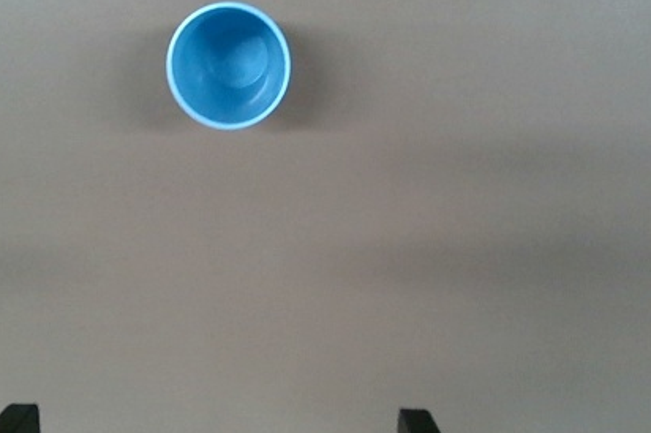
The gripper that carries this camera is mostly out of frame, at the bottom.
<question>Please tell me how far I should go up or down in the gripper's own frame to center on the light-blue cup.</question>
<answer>13.0 centimeters up</answer>
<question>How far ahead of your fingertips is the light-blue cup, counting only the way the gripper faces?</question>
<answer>Roughly 33.4 centimeters</answer>
